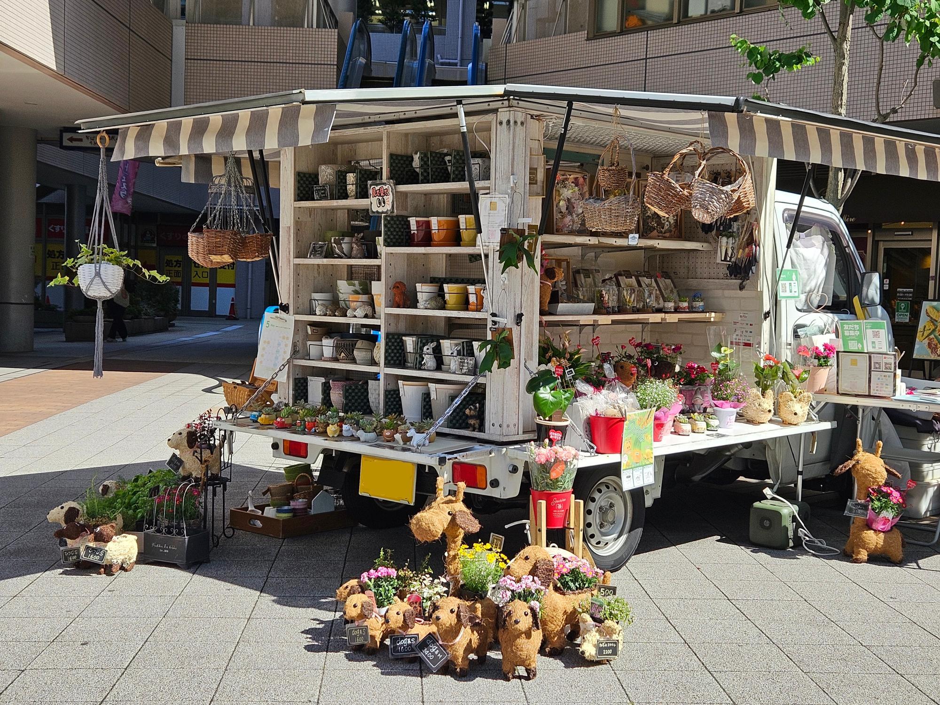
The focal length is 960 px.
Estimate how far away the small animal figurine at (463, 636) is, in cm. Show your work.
Edges: (459, 598), (459, 677)
Real size ~ 36.6 cm
Apparent size = 677 - 598 = 79 px
Distance = focal length * real size / apparent size = 960 * 36.6 / 79 = 444.8 cm
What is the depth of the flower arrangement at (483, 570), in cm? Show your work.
Edges: (481, 542), (482, 597)
Real size ~ 27.6 cm
Apparent size = sqrt((482 - 481)**2 + (597 - 542)**2) = 55 px
Distance = focal length * real size / apparent size = 960 * 27.6 / 55 = 481.7 cm
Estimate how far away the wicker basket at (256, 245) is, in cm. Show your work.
Edges: (237, 248), (269, 248)
Real size ~ 23.3 cm
Apparent size = 269 - 237 = 32 px
Distance = focal length * real size / apparent size = 960 * 23.3 / 32 = 699.0 cm
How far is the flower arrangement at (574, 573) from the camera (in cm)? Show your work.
Edges: (553, 573), (603, 573)
Real size ~ 24.8 cm
Apparent size = 603 - 553 = 50 px
Distance = focal length * real size / apparent size = 960 * 24.8 / 50 = 476.2 cm
